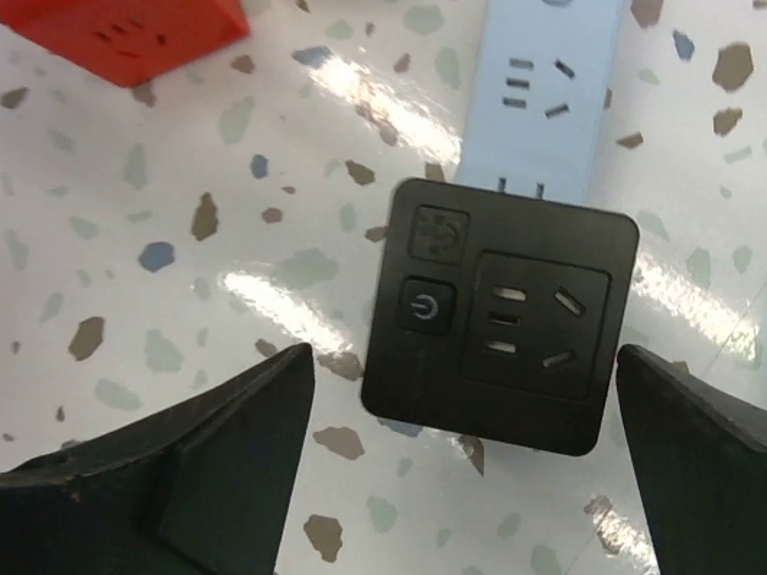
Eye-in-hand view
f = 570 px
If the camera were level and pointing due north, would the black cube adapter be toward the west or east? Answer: east
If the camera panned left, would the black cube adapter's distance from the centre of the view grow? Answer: yes
